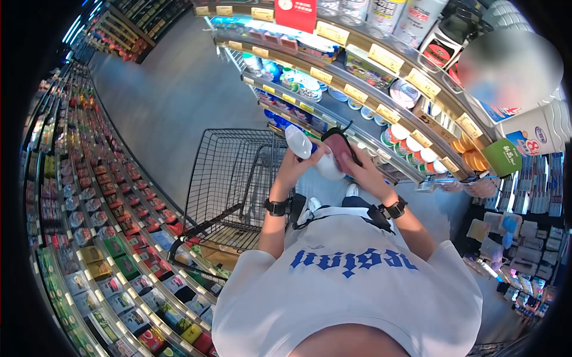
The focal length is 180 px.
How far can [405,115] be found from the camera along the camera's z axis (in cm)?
39.2

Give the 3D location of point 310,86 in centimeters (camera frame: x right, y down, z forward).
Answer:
(4.3, -34.4, 59.2)

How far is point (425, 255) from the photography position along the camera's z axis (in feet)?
1.076

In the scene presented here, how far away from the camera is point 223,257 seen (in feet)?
2.790

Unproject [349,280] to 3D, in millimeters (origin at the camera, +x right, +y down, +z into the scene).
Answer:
(78, 149, 243)

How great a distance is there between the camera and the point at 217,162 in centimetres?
91.6

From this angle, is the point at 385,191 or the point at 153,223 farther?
the point at 153,223

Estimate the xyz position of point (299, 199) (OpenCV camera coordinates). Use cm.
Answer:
(0.2, 4.1, 44.4)

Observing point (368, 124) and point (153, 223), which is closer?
point (368, 124)

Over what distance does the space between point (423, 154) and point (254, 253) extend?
24.48 inches

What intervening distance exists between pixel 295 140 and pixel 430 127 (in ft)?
1.139

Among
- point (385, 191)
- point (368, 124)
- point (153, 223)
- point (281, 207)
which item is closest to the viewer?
point (385, 191)

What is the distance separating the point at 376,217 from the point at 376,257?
0.441 ft

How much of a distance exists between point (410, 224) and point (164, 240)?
165.3cm

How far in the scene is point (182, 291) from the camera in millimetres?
851

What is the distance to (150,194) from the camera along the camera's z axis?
1.459 m

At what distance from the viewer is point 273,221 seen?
0.419m

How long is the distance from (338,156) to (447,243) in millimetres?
334

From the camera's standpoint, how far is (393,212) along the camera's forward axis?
37.8 cm

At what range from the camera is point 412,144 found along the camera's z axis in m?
0.533

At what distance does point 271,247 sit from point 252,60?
702 mm

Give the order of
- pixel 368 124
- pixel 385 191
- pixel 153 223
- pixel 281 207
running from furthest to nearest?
pixel 153 223 → pixel 368 124 → pixel 281 207 → pixel 385 191
